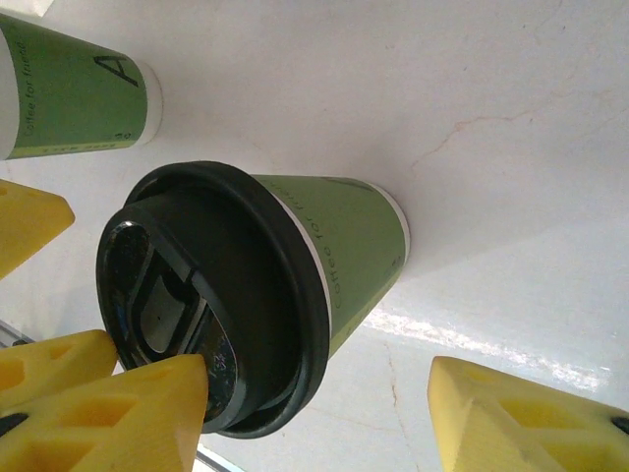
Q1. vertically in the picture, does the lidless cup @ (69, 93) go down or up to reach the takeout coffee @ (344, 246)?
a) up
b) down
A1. b

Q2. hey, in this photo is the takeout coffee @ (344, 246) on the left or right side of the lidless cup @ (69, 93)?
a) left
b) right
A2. b

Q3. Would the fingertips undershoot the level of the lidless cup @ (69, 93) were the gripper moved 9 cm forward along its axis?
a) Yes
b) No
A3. a

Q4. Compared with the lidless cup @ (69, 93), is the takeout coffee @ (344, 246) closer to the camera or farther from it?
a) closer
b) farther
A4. a

